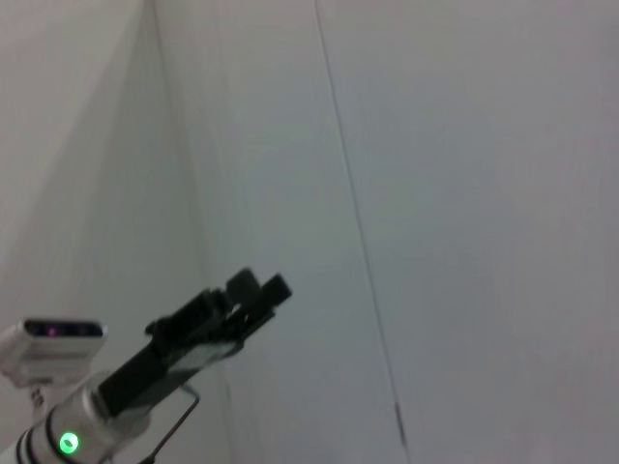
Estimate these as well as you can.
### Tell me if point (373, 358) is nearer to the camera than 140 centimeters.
yes

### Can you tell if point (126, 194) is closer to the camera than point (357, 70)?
no

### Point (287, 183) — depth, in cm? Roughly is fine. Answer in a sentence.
The photo places point (287, 183) at a depth of 77 centimeters.

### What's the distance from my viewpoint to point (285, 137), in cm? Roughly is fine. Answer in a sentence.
From where the picture was taken, point (285, 137) is about 78 centimeters away.

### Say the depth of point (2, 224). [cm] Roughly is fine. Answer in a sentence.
The distance from the camera to point (2, 224) is 72 centimeters.

